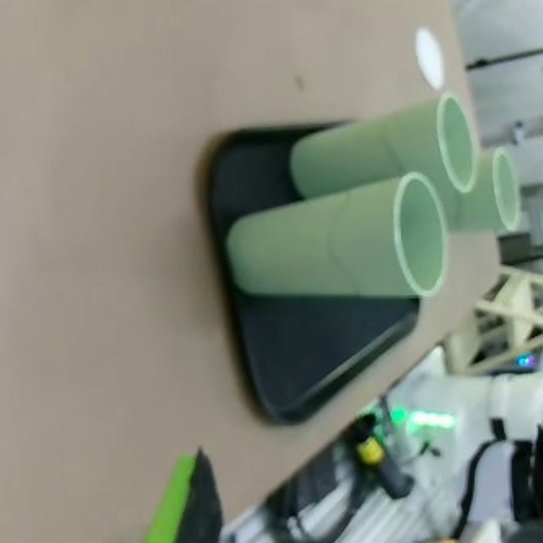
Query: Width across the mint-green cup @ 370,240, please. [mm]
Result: 73mm
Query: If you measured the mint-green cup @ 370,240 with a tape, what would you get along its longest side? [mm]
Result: 171mm
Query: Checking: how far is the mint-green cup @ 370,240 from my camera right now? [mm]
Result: 390mm
